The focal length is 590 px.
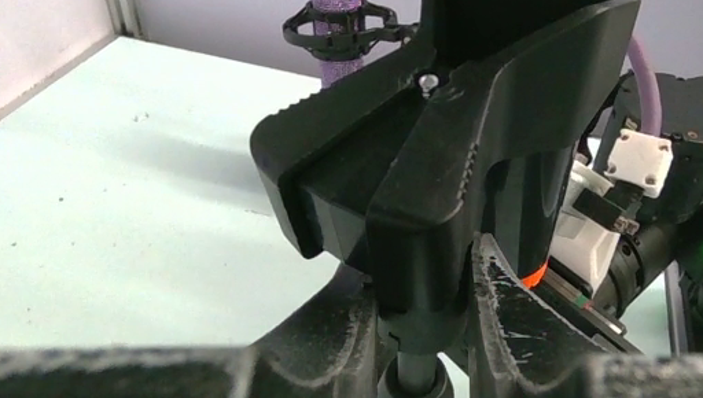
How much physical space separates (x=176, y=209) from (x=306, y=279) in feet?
0.498

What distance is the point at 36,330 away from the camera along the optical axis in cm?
49.0

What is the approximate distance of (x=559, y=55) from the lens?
11.0cm

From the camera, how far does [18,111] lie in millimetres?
696

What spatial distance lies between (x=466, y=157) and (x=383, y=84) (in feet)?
0.078

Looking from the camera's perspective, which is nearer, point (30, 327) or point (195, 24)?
point (30, 327)

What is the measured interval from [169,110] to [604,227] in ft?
1.936

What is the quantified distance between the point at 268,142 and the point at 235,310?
0.419 meters

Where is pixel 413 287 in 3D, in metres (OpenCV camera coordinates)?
(0.010, 0.014, 0.096)

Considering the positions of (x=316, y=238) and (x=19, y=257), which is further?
(x=19, y=257)

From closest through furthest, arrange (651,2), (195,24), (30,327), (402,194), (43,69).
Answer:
1. (402,194)
2. (30,327)
3. (651,2)
4. (43,69)
5. (195,24)

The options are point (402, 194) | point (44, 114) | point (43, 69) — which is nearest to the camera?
point (402, 194)

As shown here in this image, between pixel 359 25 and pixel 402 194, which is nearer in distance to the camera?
pixel 402 194

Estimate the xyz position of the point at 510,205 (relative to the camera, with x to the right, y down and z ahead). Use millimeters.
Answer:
(40, 2, 146)

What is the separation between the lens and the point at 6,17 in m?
0.699

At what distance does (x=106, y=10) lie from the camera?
0.843 m

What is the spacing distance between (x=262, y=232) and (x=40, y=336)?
0.186 metres

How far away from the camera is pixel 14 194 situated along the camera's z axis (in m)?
0.601

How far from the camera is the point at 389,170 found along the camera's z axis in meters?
0.093

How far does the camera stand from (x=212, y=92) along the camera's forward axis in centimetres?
73.1

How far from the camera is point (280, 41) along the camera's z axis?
82.5 cm

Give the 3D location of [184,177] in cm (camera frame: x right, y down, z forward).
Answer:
(-16.3, -2.2, 62.0)

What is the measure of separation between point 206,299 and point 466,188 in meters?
0.447
